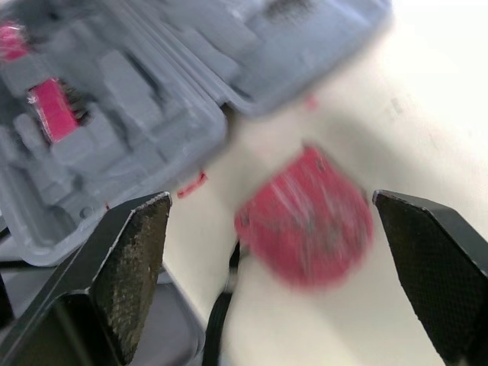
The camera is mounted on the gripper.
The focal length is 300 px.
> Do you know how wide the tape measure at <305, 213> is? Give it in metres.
0.059 metres
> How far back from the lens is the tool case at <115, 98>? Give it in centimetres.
18.7 centimetres
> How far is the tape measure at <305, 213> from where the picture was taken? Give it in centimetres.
14.9 centimetres
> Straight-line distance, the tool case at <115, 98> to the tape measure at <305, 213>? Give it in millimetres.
136 millimetres
